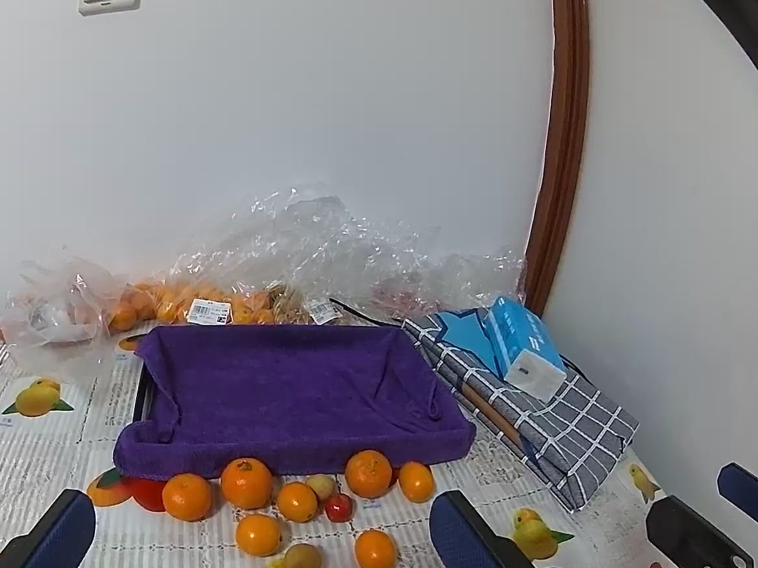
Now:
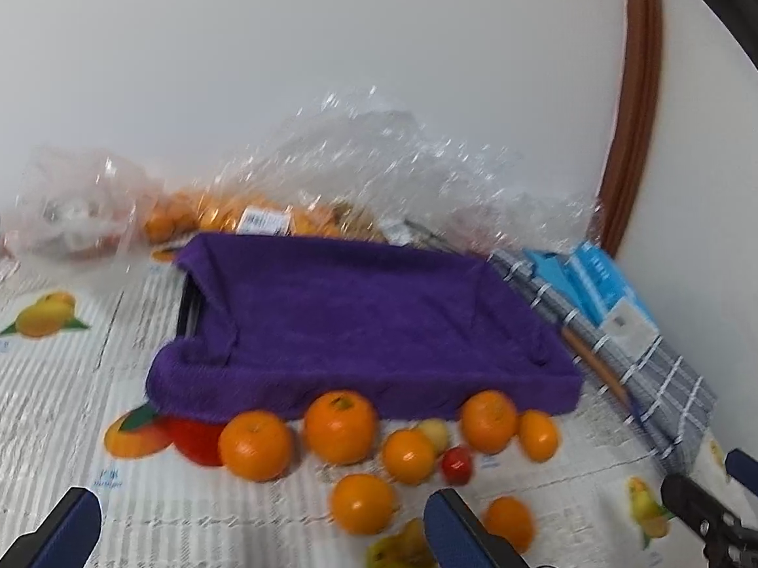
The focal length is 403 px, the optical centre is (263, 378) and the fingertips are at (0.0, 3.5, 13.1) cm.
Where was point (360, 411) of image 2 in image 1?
[258, 472]
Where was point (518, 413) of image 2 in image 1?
[396, 466]
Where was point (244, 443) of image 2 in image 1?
[177, 495]
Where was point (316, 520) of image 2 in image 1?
[228, 546]
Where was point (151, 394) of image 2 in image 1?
[117, 462]
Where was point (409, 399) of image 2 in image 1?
[300, 460]
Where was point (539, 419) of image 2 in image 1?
[416, 469]
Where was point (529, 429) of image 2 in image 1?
[406, 477]
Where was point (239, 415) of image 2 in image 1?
[175, 476]
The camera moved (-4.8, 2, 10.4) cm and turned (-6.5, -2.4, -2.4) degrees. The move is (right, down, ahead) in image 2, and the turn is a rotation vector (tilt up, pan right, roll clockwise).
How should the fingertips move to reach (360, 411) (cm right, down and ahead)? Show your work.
In image 1: (258, 472)
Lens distortion: small
With the camera's turn undone = (258, 472) rotated by (6.5, 2.4, 2.4) degrees = (272, 425)
Parallax in x = 272 - 360 = -88 px
Pixels from centre = 272 - 263 = 9 px
Depth = (focal length * move right - pixels from centre * move ahead) / parallax = (403 * (-4.8) - 9 * 10.4) / (-88) = (-1934.4 - 93.6) / (-88) = -2028 / (-88) = 23.0 cm
Right of the camera: about 5.7 cm
Down from the camera: about 2.0 cm
Offset = (right, down, depth) - fingertips = (5.7, 2.0, 23.0) - (0.0, 3.5, 13.1) = (5.7, -1.5, 9.9) cm
Between the fingers? no
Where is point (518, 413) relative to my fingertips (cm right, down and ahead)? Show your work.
In image 1: (396, 466)
Lens distortion: too large to triangulate
Estimated depth: about 26.2 cm
Right of the camera: about 19.5 cm
Down from the camera: about 2.7 cm
Offset = (right, down, depth) - fingertips = (19.5, 2.7, 26.2) - (0.0, 3.5, 13.1) = (19.5, -0.8, 13.1) cm
Between the fingers? no
